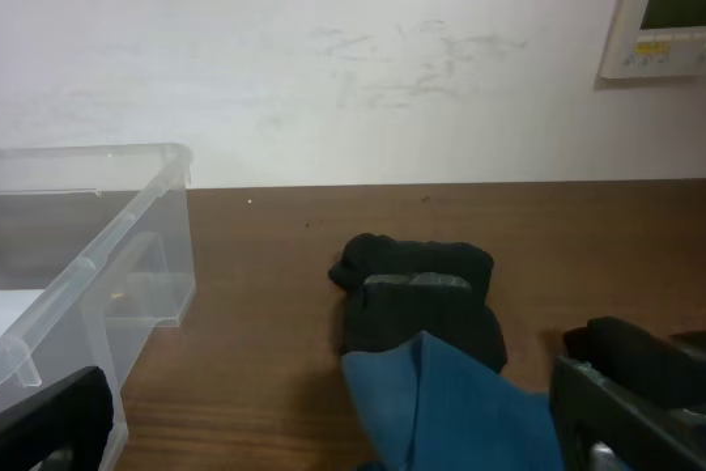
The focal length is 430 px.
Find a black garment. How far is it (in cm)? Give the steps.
Pixel: (377, 255)
Edge pixels: (340, 260), (491, 274)
Apparent span = √((491 - 340)² + (274 - 260)²) = 152 px
Real span ≈ 13.9 cm
Distance from the camera = focal length × real span / apparent span = 430 × 13.9 / 152 = 39.3 cm
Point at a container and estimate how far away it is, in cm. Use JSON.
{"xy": [115, 280], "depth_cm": 28.1}
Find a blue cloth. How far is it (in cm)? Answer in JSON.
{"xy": [450, 419], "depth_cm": 19.9}
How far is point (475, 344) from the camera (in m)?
0.294
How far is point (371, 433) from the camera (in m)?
0.197
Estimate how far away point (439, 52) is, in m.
0.526
